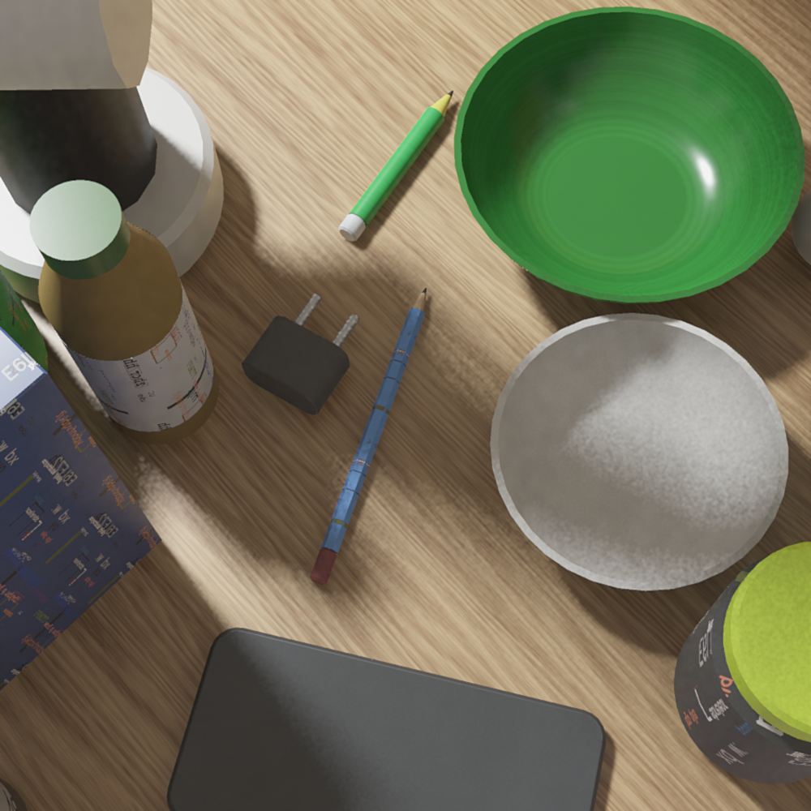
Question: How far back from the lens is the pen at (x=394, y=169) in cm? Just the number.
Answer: 58.1

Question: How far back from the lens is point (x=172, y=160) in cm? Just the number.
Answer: 55.6

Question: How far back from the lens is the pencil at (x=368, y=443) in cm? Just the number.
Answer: 53.4

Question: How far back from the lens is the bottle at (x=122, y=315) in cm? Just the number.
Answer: 44.6

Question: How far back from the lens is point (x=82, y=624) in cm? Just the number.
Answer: 51.5

